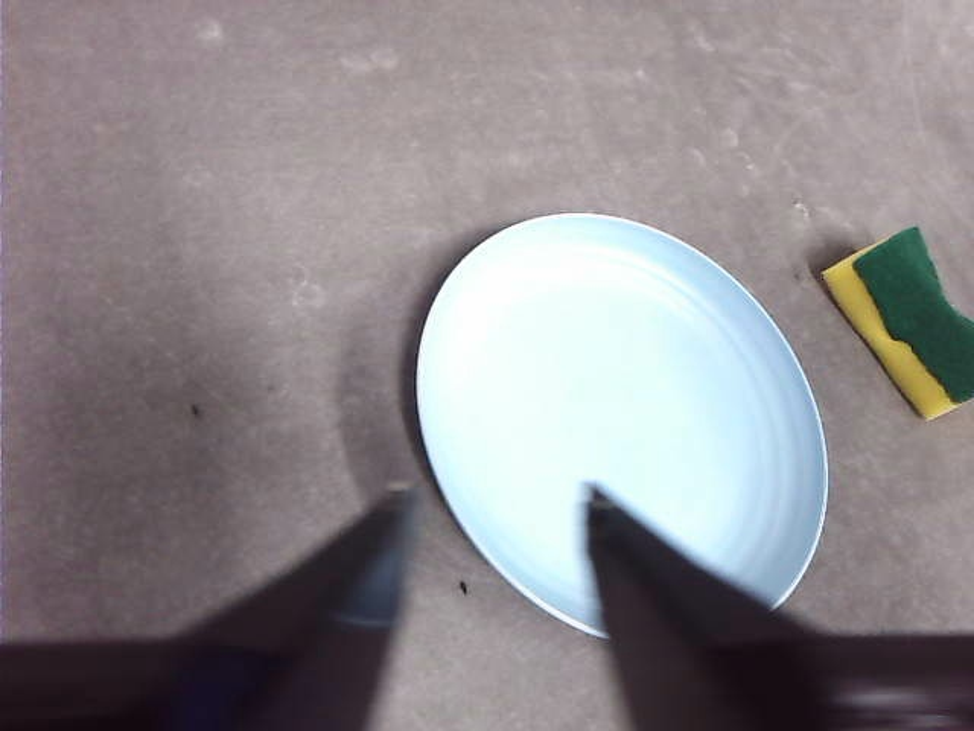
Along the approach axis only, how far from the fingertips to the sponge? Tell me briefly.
Something like 10.8 inches.
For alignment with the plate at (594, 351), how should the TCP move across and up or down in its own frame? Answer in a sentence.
Shift 1.9 inches to the right and 1.6 inches down.
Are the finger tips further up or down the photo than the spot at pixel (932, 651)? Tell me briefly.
In the photo, the finger tips appear further up.
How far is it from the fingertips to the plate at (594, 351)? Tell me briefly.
8.6 inches away.
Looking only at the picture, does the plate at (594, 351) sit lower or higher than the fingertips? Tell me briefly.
In the picture, the plate at (594, 351) appears higher than the fingertips.
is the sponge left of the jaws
no
